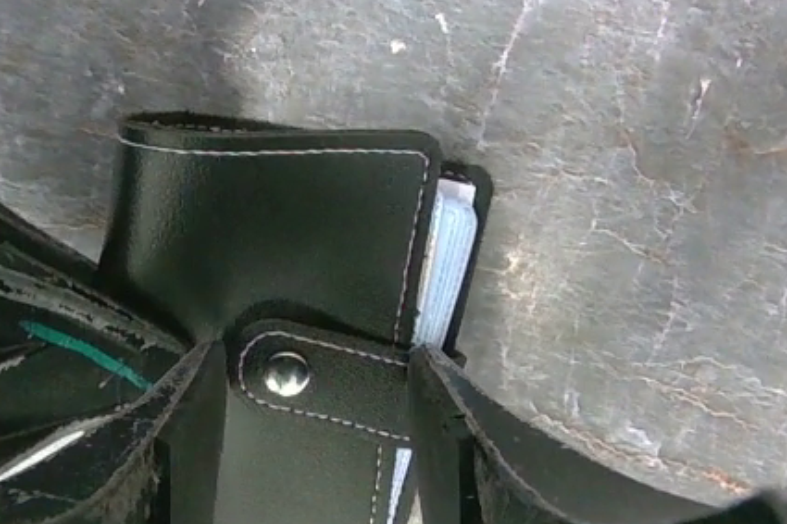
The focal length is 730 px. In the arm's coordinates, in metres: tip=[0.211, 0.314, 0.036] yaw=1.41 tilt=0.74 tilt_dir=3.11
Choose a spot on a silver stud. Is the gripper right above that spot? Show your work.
Silver stud: at (287, 374)
Going straight down, the gripper lands at: (315, 359)
Gap right in the picture ~ -0.005 m
Gap up in the picture ~ -0.004 m
Picture right, in the arm's axes = (cos(yaw), sin(yaw)) = (cos(1.41), sin(1.41)) = (0.160, 0.987)
Picture up, in the arm's axes = (-sin(yaw), cos(yaw)) = (-0.987, 0.160)
Move = gap right * picture right + gap up * picture up = -0.005 * (0.160, 0.987) + (-0.004) * (-0.987, 0.160) = (0.003, -0.006) m
New position = tip + move = (0.211, 0.314) + (0.003, -0.006) = (0.214, 0.308) m
Length of the move = sqrt(0.003**2 + (-0.006)**2) = 0.007 m
Lined up (within 0.02 m)? 0.007 < 0.02, so yes
